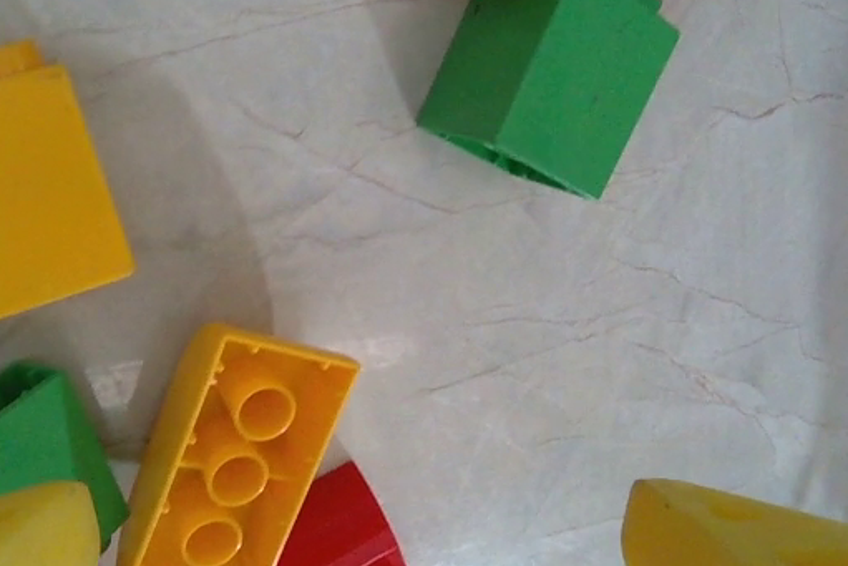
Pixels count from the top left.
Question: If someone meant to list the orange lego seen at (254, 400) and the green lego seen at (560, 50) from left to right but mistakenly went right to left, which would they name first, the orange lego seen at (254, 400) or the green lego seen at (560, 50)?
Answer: the green lego

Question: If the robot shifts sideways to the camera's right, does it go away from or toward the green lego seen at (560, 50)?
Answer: toward

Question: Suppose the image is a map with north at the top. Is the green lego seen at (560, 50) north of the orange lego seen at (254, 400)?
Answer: yes

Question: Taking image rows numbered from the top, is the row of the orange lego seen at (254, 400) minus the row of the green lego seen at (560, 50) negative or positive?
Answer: positive

